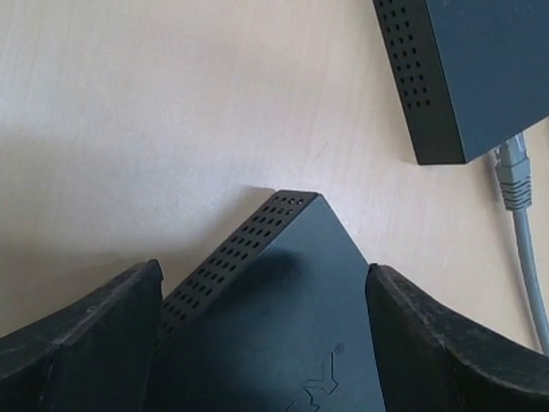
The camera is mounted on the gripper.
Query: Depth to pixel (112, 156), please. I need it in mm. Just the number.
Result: 157
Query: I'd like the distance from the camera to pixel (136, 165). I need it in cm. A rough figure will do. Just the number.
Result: 16
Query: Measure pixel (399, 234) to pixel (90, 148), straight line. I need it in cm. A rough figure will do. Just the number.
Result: 12
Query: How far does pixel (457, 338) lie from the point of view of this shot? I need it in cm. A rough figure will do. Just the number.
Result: 9
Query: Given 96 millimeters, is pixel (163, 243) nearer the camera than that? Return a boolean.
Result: False
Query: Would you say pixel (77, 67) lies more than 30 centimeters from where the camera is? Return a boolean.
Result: False
